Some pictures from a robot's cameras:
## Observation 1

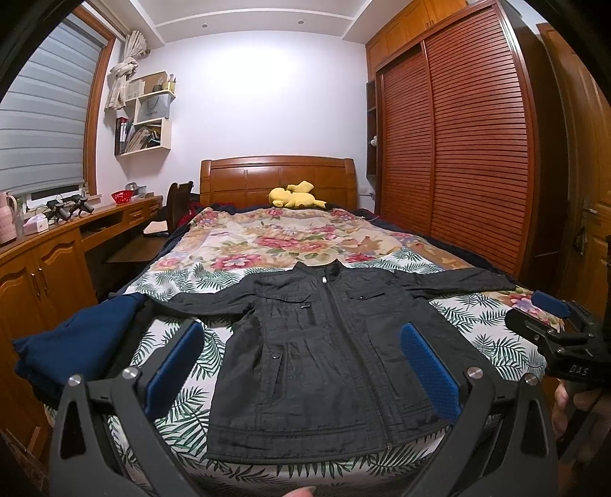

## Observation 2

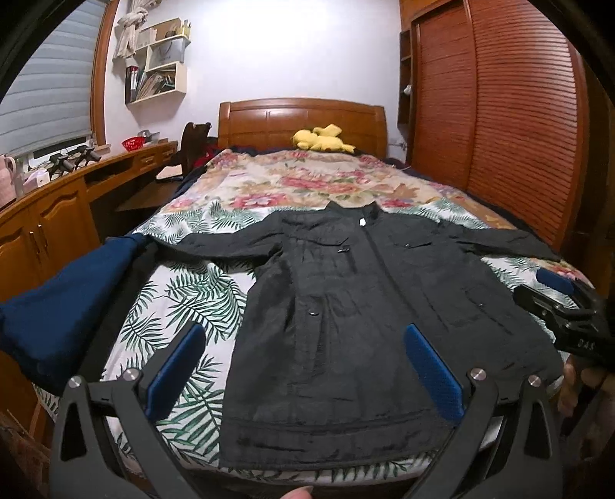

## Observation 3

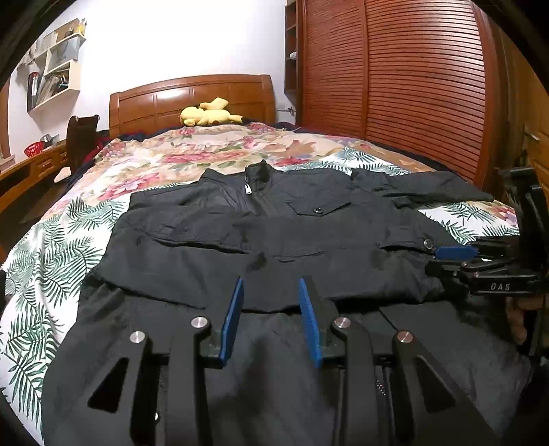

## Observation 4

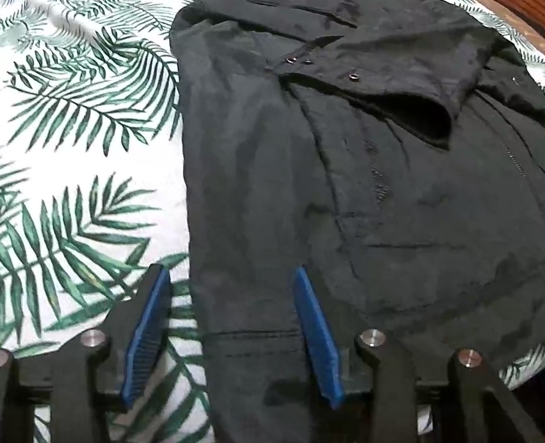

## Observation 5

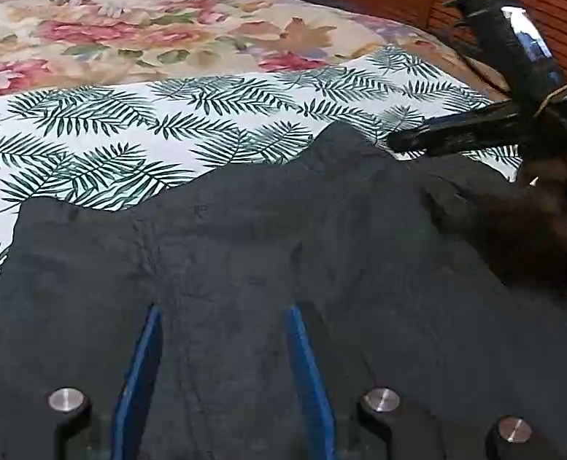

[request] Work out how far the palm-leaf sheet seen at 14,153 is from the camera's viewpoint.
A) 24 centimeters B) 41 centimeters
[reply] B) 41 centimeters
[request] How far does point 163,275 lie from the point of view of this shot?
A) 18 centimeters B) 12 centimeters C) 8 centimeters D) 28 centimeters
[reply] D) 28 centimeters
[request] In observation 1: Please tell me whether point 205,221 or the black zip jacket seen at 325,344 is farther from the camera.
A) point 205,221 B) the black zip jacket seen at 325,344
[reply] A) point 205,221
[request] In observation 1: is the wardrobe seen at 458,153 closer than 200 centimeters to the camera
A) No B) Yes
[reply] B) Yes
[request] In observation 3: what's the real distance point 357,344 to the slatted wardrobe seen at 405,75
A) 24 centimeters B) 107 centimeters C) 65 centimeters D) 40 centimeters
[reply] B) 107 centimeters
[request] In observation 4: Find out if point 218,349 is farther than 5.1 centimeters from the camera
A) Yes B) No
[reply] A) Yes
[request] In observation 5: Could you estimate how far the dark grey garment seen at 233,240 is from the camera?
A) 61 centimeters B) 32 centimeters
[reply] B) 32 centimeters
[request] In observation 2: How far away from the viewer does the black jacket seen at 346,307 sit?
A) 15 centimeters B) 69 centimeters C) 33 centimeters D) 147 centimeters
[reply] C) 33 centimeters
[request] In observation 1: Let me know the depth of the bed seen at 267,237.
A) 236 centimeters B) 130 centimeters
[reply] B) 130 centimeters
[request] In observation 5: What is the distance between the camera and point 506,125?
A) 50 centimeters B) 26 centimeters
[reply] B) 26 centimeters
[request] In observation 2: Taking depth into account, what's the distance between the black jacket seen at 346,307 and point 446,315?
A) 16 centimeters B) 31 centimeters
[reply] A) 16 centimeters
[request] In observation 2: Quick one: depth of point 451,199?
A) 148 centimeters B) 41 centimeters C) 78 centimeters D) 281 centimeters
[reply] C) 78 centimeters
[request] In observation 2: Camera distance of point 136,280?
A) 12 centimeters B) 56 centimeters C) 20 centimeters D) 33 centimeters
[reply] D) 33 centimeters
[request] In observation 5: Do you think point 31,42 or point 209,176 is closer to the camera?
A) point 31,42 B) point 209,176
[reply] B) point 209,176
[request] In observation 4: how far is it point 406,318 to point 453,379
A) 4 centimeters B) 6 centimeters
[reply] B) 6 centimeters
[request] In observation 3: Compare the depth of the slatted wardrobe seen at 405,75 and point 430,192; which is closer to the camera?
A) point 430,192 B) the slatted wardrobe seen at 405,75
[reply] A) point 430,192
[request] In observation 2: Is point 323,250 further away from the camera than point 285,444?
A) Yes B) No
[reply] A) Yes
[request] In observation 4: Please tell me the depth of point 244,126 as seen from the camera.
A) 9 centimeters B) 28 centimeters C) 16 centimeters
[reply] C) 16 centimeters
